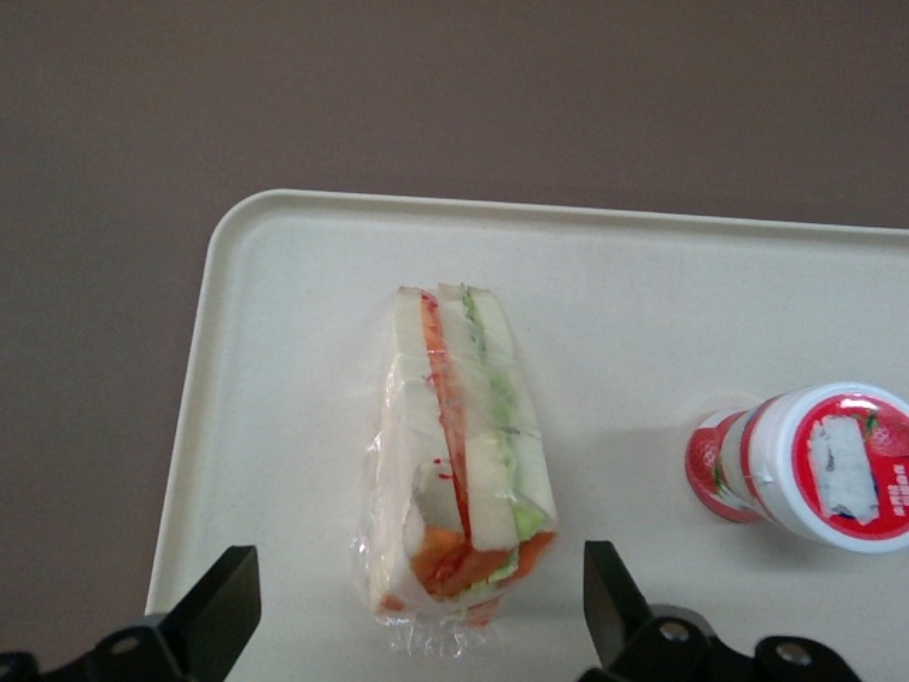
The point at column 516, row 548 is ten centimetres above the table.
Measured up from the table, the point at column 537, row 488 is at ten centimetres.
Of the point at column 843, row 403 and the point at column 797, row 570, the point at column 797, row 570 is lower.
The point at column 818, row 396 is eight centimetres above the table.
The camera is twenty-six centimetres above the table.
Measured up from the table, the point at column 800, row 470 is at eight centimetres.
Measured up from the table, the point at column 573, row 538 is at zero centimetres.
